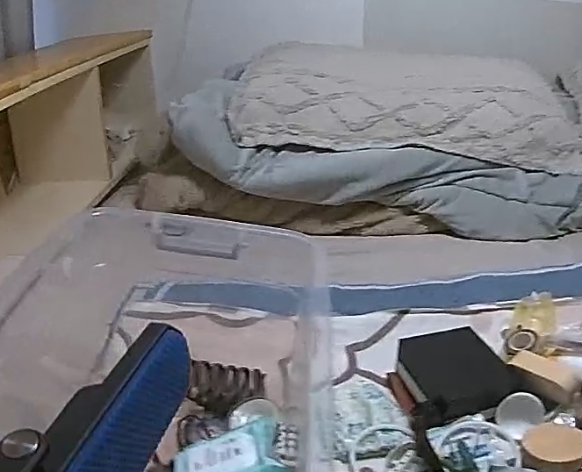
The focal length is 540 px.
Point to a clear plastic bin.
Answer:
(202,240)

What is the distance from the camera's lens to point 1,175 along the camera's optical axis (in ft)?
3.56

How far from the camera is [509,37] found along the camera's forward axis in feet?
4.11

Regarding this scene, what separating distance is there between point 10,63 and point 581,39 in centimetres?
140.9

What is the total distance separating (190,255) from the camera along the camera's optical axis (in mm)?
566

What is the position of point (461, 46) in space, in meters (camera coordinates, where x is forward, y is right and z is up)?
(1.275, 0.429, 0.489)

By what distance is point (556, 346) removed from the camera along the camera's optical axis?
560mm

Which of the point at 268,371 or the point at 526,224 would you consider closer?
the point at 268,371

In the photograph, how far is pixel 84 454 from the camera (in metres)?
0.08

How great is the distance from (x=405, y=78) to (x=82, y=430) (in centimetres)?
105.3

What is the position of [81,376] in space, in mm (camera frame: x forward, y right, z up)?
(545, -233, -155)

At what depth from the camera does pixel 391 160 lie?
3.056 ft

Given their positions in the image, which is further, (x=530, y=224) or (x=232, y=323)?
(x=530, y=224)

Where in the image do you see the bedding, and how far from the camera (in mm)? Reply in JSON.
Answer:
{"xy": [503, 145], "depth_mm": 928}

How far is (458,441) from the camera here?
1.469 ft

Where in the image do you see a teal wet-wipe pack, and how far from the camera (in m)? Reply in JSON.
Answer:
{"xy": [226, 469], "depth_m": 0.386}

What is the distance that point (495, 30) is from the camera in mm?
1248

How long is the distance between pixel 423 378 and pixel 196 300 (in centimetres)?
34.3

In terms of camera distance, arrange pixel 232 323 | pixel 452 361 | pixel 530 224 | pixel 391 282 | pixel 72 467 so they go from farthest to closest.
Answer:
pixel 530 224 > pixel 391 282 > pixel 232 323 > pixel 452 361 > pixel 72 467

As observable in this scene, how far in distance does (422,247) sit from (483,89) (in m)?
0.35
